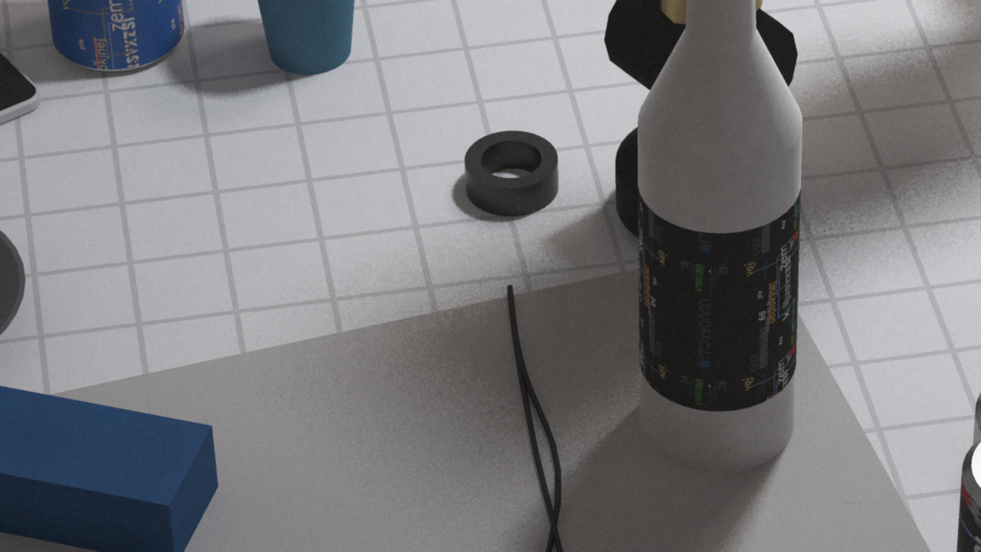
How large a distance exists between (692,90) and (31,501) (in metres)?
0.374

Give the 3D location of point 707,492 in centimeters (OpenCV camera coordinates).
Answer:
(10.4, 10.4, 185.3)

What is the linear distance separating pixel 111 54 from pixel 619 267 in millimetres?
326

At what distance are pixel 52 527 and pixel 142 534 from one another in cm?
4.7

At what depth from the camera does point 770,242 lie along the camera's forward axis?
1780mm

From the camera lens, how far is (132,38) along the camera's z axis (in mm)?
2114

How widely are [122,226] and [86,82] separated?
0.131m

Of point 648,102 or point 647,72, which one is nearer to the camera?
point 648,102

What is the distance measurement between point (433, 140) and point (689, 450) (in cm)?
29.6

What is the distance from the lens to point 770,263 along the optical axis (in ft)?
5.867

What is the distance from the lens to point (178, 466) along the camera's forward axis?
1820 mm

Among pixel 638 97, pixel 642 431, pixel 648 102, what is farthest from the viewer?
pixel 638 97

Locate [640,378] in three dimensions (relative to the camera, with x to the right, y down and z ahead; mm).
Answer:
(73, 50, 1871)

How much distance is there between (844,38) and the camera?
213.4cm

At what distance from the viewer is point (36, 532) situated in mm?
1839

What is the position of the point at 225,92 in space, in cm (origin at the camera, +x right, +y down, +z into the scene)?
(-14.6, -10.1, 211.4)

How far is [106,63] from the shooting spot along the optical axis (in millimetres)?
2122

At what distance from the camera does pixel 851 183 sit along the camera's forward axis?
2035 mm

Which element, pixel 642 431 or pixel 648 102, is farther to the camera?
pixel 642 431

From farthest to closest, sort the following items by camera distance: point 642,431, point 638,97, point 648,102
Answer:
point 638,97, point 642,431, point 648,102

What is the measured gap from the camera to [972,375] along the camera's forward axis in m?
1.915

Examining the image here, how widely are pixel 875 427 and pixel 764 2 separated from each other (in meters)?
0.359
